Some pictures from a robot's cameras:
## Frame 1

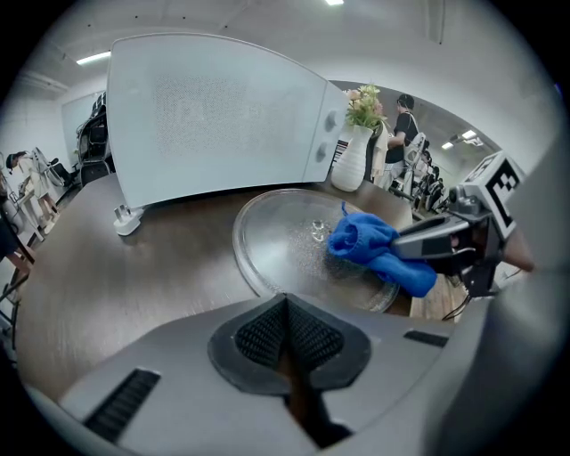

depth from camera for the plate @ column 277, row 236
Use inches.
6.9
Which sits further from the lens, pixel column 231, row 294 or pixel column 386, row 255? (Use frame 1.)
pixel column 386, row 255
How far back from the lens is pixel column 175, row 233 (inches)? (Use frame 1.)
5.9
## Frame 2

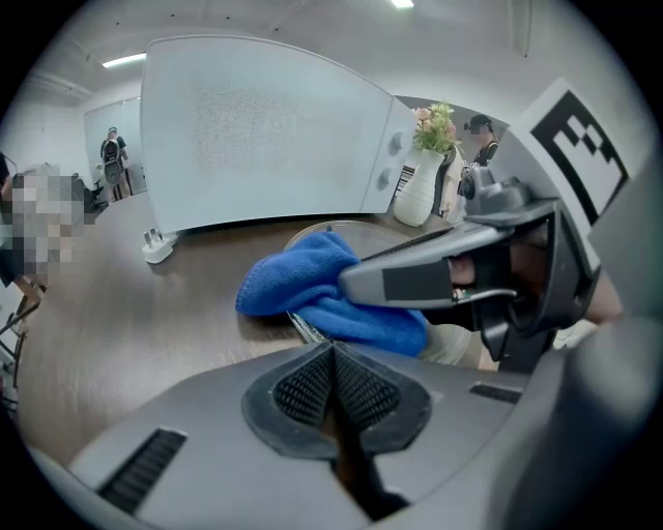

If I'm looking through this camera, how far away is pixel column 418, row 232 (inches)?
15.0
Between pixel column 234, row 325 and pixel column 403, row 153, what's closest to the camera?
pixel column 234, row 325
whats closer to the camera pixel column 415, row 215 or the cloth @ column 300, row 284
cloth @ column 300, row 284
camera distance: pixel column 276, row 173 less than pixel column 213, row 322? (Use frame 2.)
no
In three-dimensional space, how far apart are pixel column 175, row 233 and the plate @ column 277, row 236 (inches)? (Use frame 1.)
5.4
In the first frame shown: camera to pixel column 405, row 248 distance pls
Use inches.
5.0
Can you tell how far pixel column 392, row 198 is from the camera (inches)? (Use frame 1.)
21.2
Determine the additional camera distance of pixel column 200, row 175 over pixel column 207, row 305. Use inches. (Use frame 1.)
3.3
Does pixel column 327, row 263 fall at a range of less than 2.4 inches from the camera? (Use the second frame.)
no
